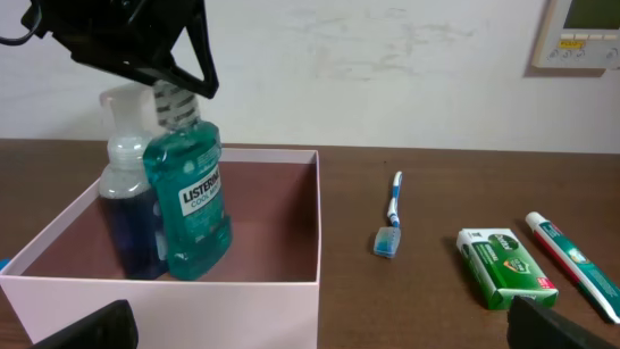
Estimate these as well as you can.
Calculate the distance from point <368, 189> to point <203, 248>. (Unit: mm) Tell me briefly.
distance from point <368, 189> to point <203, 248> is roughly 247 mm
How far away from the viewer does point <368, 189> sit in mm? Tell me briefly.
The photo places point <368, 189> at a depth of 498 mm.
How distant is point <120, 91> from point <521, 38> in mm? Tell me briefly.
Point <521, 38> and point <120, 91> are 546 mm apart.
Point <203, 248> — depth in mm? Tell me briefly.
Point <203, 248> has a depth from the camera of 330 mm.
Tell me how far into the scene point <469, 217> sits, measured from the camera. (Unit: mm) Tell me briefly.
The z-distance from the camera to point <469, 217> is 443 mm.
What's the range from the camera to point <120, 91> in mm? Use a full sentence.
From the look of it, point <120, 91> is 290 mm from the camera.
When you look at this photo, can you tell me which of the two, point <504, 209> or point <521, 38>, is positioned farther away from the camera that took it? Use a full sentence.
Out of point <504, 209> and point <521, 38>, the one further from the camera is point <521, 38>.
